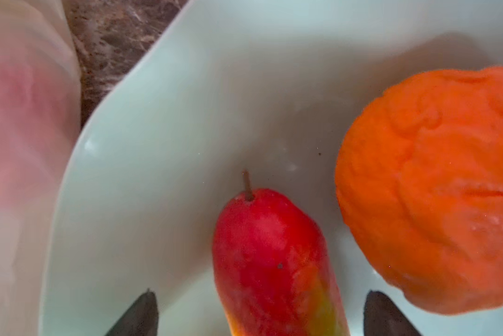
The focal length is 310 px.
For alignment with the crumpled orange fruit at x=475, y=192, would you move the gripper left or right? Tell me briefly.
Going by the photo, right.

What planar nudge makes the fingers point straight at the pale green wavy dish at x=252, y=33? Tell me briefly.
The offset is 0.1 inches left and 2.7 inches up.

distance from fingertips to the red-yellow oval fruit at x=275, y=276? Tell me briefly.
Approximately 0.4 inches.

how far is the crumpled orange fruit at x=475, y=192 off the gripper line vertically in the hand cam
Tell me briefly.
About 1.6 inches up.

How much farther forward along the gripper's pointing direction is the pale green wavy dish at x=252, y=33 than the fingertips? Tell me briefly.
The pale green wavy dish at x=252, y=33: 1.5 inches.

